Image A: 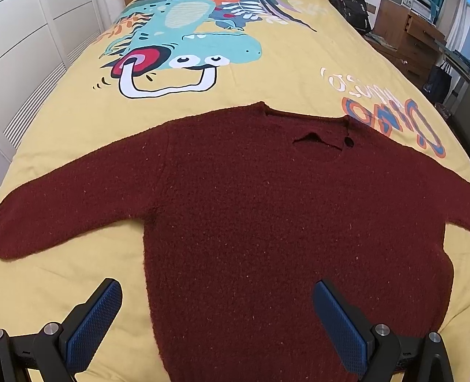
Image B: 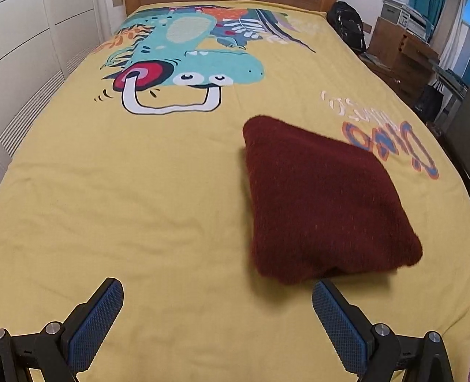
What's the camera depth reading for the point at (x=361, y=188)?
about 285 millimeters

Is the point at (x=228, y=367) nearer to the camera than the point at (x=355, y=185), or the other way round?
the point at (x=228, y=367)

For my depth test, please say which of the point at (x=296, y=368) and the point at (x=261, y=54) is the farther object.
the point at (x=261, y=54)

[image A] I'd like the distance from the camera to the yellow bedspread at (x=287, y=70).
about 520 millimeters

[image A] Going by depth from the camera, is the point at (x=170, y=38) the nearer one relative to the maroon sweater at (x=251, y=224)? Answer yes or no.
no

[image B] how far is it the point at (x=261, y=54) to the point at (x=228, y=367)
about 898 millimeters

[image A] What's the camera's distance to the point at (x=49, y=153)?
about 368 millimeters

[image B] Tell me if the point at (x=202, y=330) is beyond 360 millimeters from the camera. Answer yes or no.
no

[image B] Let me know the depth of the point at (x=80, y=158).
about 370 millimeters

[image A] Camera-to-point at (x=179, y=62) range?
about 531 millimeters

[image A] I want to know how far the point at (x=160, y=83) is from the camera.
about 476 millimeters

